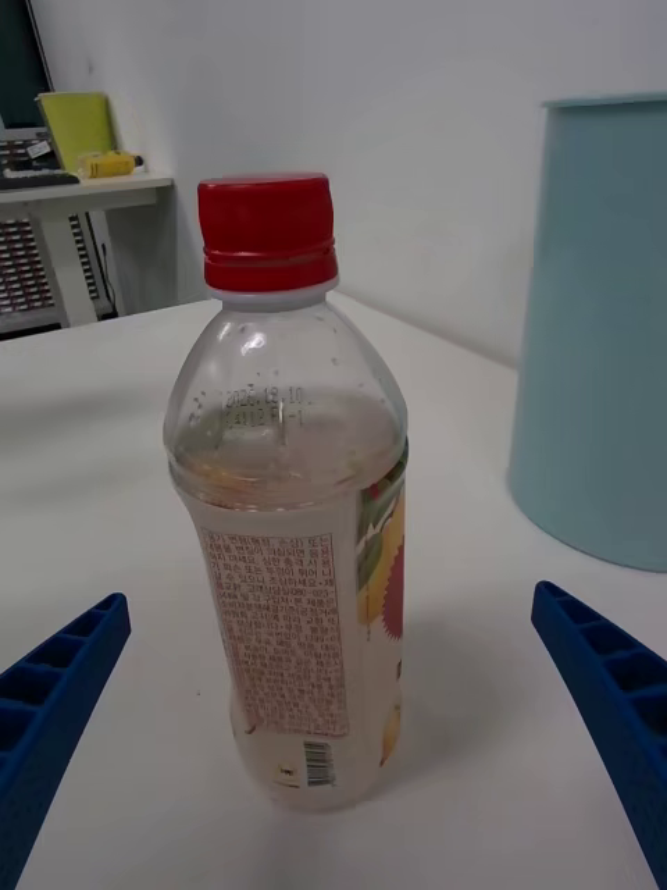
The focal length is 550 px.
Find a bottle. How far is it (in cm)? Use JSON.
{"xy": [292, 529], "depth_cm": 13.2}
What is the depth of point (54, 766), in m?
0.10
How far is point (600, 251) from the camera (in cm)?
23.6
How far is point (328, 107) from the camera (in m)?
0.70
